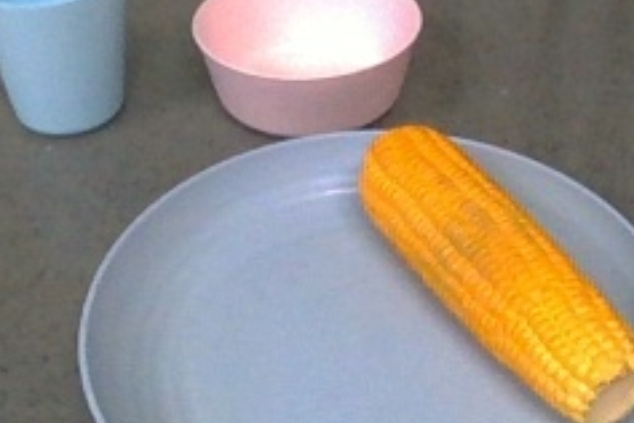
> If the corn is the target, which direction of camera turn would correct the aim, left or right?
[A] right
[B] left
A
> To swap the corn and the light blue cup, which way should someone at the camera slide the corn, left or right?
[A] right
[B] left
B
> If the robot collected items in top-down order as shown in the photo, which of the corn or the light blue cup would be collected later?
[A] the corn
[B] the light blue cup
A
